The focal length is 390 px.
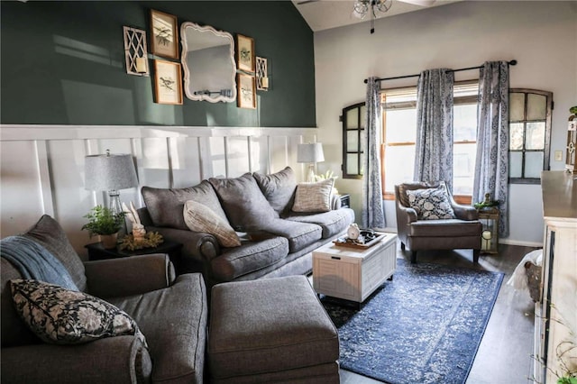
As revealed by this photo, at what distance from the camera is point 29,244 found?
190cm

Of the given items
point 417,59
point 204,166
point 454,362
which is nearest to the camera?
point 454,362

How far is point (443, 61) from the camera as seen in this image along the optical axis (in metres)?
4.93

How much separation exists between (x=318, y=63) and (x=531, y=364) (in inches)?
187

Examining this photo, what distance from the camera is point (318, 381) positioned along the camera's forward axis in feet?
6.13

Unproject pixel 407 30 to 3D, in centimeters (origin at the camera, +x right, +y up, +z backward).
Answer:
(156, 213, -512)

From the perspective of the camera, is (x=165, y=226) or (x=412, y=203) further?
(x=412, y=203)

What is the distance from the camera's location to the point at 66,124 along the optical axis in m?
2.98

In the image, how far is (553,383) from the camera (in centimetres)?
146

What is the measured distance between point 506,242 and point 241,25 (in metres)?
4.18

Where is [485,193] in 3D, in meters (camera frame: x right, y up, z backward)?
(2.40, -0.02, -4.73)

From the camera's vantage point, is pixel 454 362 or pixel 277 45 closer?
pixel 454 362

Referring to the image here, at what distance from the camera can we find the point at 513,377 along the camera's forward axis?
2.20m

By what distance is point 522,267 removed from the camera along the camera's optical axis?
9.74 ft

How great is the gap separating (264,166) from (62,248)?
3.12 m

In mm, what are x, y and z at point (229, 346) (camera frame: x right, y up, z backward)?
(-268, -702, -1767)

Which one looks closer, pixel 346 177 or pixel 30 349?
pixel 30 349

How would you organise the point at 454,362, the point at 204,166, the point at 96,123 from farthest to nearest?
the point at 204,166, the point at 96,123, the point at 454,362

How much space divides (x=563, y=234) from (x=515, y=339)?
5.35ft

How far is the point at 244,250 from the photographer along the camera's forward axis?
3.13 meters

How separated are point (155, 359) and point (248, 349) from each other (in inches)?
16.0

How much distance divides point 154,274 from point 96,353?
3.28 ft

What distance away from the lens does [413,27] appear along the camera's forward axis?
16.6 feet
